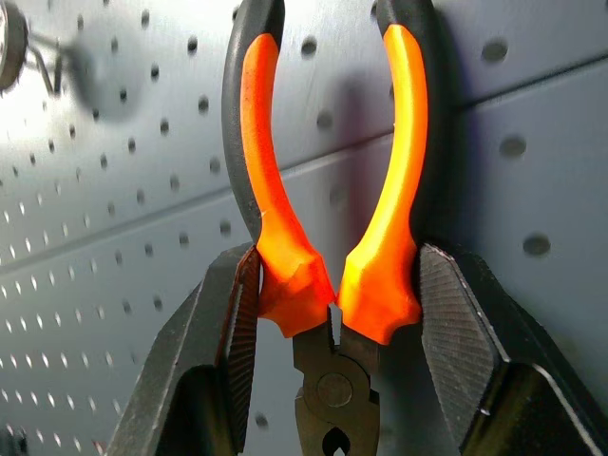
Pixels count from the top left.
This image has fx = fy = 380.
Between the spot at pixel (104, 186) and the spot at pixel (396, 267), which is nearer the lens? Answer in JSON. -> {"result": "spot at pixel (396, 267)"}
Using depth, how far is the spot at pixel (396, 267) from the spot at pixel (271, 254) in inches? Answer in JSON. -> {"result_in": 1}
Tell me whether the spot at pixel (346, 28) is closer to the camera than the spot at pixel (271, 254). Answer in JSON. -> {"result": false}
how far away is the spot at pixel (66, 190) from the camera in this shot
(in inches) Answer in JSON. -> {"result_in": 8}
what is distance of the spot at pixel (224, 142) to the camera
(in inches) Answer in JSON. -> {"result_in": 4}
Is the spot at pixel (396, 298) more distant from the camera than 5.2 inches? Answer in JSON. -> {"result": false}
